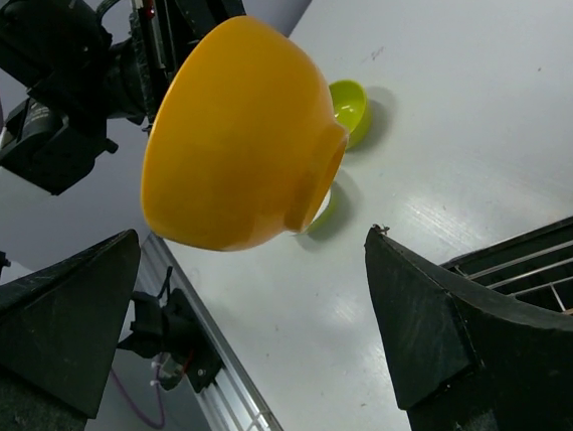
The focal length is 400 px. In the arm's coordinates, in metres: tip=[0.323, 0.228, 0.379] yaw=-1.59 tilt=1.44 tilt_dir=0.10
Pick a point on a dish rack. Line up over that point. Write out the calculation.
Dish rack: pixel (538, 254)
Going straight down, the gripper lands at: (509, 350)
Gap right in the image ≈ 0.055 m
Gap up in the image ≈ 0.075 m
Image right, in the arm's axes = (cos(yaw), sin(yaw)) = (cos(-1.59), sin(-1.59)) = (-0.019, -1.000)
Image up, in the arm's axes = (-sin(yaw), cos(yaw)) = (1.000, -0.019)
Move = gap right · image right + gap up · image up = 0.055 · (-0.019, -1.000) + 0.075 · (1.000, -0.019) = (0.074, -0.056) m
Goal = tip + move = (0.323, 0.228) + (0.074, -0.056) = (0.397, 0.172) m
Distance to move = √(0.074² + (-0.056)²) = 0.093 m
Lined up already (within 0.02 m)? 0.093 ≥ 0.02, so no
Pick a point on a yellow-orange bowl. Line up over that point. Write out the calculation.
Yellow-orange bowl: pixel (236, 143)
Going straight down, the gripper lands at: (509, 350)
Gap right in the image ≈ 0.015 m (measured parallel to the ground, though from here the point appears left of the landing spot)
Gap up in the image ≈ 0.025 m
Image right, in the arm's axes = (cos(yaw), sin(yaw)) = (cos(-1.59), sin(-1.59)) = (-0.019, -1.000)
Image up, in the arm's axes = (-sin(yaw), cos(yaw)) = (1.000, -0.019)
Move = gap right · image right + gap up · image up = 0.015 · (-0.019, -1.000) + 0.025 · (1.000, -0.019) = (0.025, -0.015) m
Goal = tip + move = (0.323, 0.228) + (0.025, -0.015) = (0.348, 0.213) m
Distance to move = √(0.025² + (-0.015)²) = 0.029 m
Lined up already (within 0.02 m)? 0.029 ≥ 0.02, so no
